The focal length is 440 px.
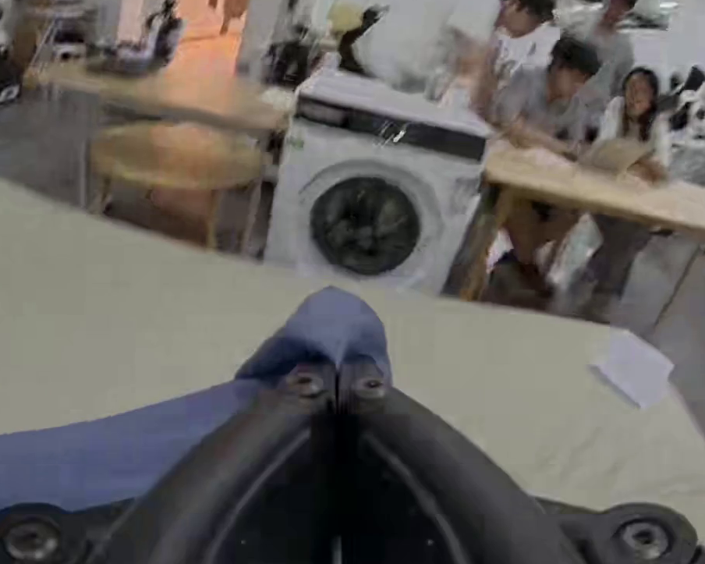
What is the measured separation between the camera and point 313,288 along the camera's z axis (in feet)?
2.882

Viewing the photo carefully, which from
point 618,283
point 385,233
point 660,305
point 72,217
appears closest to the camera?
point 72,217

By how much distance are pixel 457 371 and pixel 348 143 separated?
0.728 m

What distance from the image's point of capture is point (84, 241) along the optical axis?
2.573ft

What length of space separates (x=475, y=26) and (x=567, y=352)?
4.313 feet

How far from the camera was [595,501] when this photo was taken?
536 millimetres

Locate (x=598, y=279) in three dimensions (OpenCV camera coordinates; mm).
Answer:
(1242, 48, 2061)

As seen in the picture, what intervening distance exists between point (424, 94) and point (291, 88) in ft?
3.835

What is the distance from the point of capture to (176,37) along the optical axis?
299.3 centimetres

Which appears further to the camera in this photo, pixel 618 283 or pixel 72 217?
pixel 618 283

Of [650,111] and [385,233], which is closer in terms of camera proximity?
[385,233]

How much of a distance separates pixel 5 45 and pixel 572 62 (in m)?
4.019

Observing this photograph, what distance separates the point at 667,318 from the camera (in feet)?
7.300

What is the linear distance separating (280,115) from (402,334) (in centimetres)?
82.6

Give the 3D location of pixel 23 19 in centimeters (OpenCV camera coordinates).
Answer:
(-328.0, -234.3, 297.9)

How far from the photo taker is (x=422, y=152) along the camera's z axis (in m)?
1.200

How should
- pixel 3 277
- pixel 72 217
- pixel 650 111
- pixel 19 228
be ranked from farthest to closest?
pixel 650 111
pixel 72 217
pixel 19 228
pixel 3 277

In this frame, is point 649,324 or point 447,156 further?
point 649,324

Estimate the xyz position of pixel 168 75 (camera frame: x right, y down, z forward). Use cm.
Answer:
(-72.9, -77.5, 149.2)

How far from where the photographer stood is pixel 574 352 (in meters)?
0.840

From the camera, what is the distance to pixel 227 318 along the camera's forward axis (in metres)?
0.729

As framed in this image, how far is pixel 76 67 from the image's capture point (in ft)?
4.248

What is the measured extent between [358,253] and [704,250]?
379.0cm
